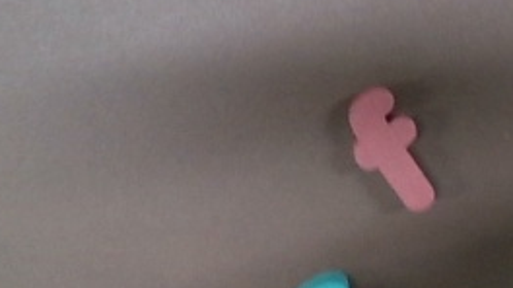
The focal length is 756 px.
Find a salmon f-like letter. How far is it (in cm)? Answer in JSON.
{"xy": [395, 148], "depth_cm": 18.8}
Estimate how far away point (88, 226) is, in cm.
19.5
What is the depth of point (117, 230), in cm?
19.6
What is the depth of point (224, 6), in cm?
18.6
